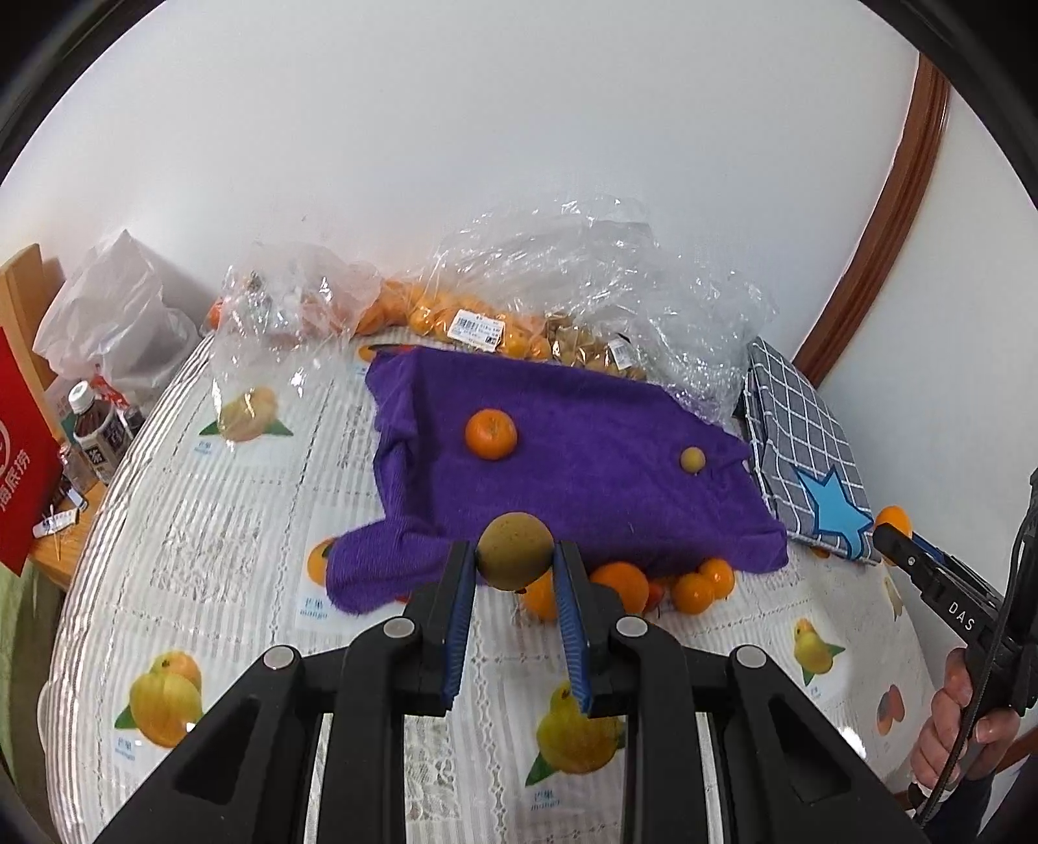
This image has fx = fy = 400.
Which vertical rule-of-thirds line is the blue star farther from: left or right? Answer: left
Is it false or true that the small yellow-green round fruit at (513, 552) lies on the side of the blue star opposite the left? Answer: false
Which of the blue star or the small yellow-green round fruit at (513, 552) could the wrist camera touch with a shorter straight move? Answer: the small yellow-green round fruit
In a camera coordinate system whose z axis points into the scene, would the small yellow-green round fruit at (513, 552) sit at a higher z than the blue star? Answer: no
